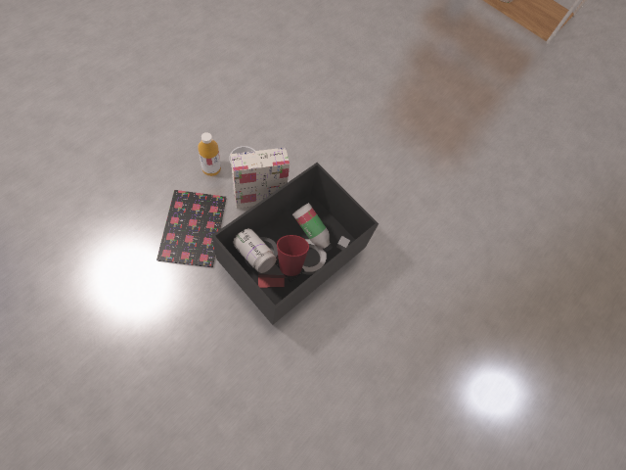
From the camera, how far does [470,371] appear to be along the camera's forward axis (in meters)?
1.27

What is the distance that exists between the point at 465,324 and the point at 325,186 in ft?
1.94

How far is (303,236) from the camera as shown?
4.537 ft

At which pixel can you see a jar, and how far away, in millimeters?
(254, 251), 1188 millimeters

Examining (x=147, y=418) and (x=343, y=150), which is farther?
(x=343, y=150)

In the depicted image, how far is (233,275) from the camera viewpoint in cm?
126.9

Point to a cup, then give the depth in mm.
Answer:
(291, 248), 1255 mm

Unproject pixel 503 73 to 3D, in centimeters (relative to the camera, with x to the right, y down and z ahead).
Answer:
(77.4, -65.4, 179.9)

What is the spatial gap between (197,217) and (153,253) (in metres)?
0.17

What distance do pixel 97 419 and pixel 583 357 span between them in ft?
4.50

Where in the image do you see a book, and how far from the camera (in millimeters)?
(192, 228), 1343 millimeters

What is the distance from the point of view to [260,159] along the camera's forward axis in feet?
4.04

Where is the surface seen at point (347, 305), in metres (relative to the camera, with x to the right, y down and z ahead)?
(0.103, 0.207, 1.309)

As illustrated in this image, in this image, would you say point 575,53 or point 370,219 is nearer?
point 370,219

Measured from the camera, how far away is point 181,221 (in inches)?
53.08

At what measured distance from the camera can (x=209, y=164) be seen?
138.2 cm

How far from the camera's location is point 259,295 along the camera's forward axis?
1.15 meters

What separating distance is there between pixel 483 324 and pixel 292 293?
614 mm

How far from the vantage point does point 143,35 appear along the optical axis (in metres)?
1.66

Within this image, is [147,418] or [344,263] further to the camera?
[344,263]

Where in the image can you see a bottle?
(209, 155)
